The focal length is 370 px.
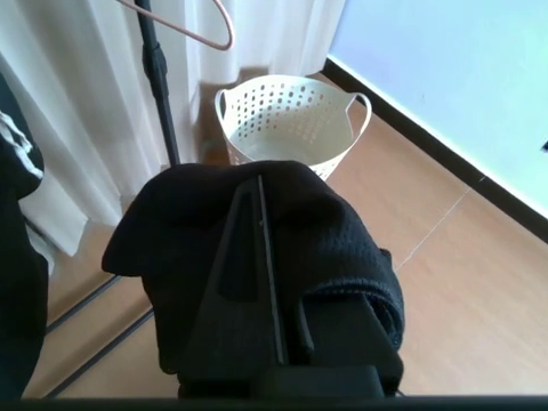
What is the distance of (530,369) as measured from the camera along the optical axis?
120.7 cm

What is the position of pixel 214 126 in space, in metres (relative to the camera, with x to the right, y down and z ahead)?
(-0.211, -0.277, 1.293)

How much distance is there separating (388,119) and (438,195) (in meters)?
0.374

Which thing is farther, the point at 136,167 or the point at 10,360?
the point at 136,167

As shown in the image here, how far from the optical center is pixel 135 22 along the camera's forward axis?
821 millimetres

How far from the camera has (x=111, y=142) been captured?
0.987 meters

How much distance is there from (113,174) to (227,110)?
40.3 cm

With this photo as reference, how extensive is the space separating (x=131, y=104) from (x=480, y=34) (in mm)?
1026

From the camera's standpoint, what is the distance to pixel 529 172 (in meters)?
1.305

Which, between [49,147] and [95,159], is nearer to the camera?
[49,147]

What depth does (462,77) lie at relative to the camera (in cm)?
127.6

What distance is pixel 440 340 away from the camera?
120.6cm

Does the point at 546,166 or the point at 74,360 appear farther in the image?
the point at 546,166

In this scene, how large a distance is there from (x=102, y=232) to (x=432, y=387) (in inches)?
44.19

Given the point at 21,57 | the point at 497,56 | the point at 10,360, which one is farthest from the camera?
the point at 497,56

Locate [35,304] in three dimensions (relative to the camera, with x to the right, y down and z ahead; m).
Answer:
(-0.291, 0.121, 0.433)

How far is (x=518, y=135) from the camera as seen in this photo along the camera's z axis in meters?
1.254

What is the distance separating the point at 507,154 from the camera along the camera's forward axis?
4.330 ft

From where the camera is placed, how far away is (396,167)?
150.3 cm

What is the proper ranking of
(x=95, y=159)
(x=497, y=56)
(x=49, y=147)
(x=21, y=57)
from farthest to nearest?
(x=497, y=56)
(x=95, y=159)
(x=49, y=147)
(x=21, y=57)

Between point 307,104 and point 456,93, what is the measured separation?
501 mm

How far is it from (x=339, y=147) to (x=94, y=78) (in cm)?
76.4

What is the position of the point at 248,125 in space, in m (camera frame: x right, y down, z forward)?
(-0.094, -0.287, 1.334)
